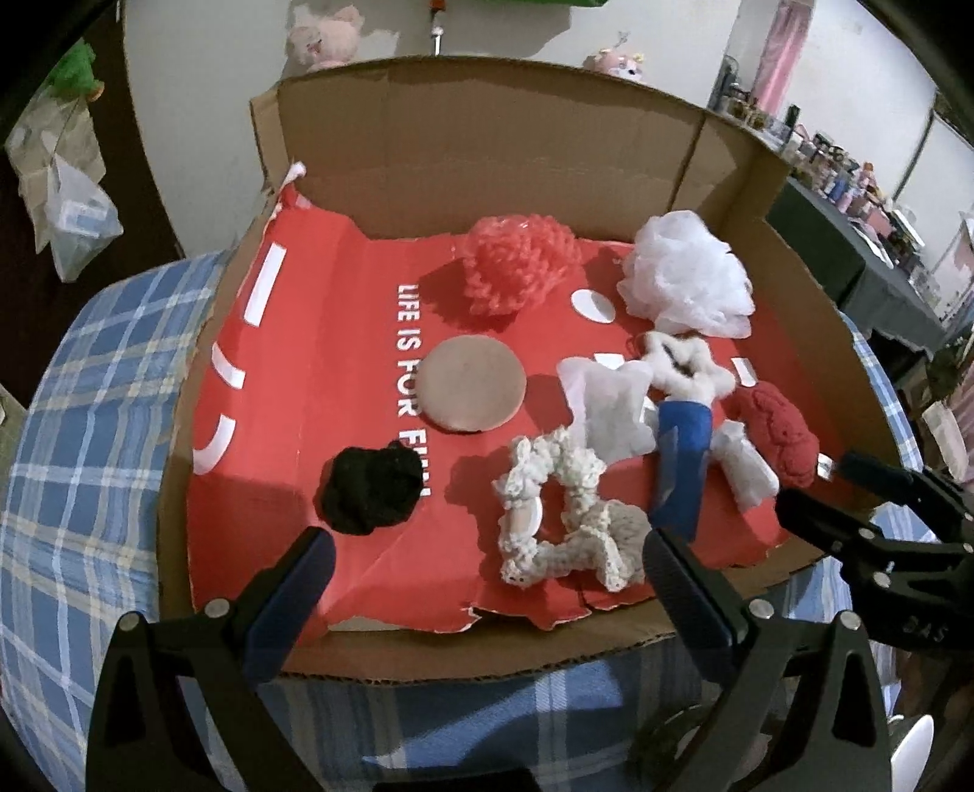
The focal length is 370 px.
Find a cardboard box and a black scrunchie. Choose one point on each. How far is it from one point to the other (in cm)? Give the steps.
Cardboard box: at (414, 147), depth ≈ 18.6 cm
Black scrunchie: at (373, 488), depth ≈ 13.2 cm
Gap in the image plane ≈ 19.9 cm
Depth gap = 18.6 − 13.2 = 5.4 cm
Total distance = √(gap in the image plane² + depth gap²) = √(19.9² + 5.4²) = 20.6 cm
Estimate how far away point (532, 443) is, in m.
0.14
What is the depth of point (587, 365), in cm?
17.0
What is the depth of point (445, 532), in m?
0.15
